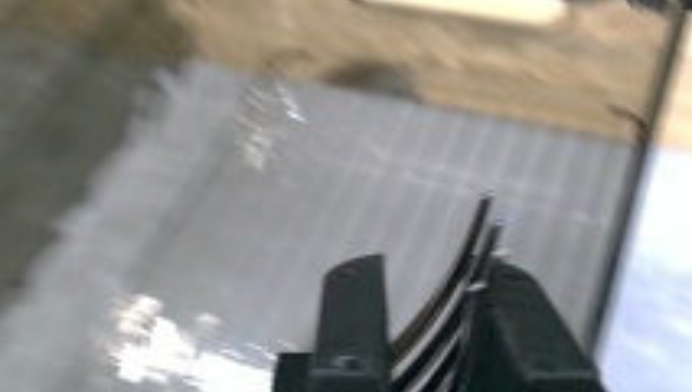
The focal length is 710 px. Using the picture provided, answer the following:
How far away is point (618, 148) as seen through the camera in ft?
0.821

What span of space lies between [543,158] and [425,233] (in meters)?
0.051

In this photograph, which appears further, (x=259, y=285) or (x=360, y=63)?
(x=360, y=63)

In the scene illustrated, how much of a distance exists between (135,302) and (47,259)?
42 mm

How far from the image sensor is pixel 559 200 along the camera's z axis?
24.0cm

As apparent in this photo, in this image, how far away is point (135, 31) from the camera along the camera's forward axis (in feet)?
0.918

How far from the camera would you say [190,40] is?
302 mm

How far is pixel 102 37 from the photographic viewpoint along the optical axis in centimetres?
26.5

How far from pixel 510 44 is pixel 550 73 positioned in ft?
0.057

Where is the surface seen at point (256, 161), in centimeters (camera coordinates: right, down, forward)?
(-3.4, -1.2, 27.1)

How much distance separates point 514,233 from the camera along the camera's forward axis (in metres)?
0.235

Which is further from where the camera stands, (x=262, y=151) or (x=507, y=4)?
(x=262, y=151)

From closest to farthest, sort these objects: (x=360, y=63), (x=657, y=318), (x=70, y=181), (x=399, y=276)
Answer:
1. (x=657, y=318)
2. (x=399, y=276)
3. (x=70, y=181)
4. (x=360, y=63)

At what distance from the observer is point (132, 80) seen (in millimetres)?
284

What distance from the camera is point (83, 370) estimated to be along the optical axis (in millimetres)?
227

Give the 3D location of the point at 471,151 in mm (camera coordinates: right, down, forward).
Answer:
(45, -15, 258)

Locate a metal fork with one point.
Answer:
(448, 338)

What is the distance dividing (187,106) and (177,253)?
7.0 centimetres
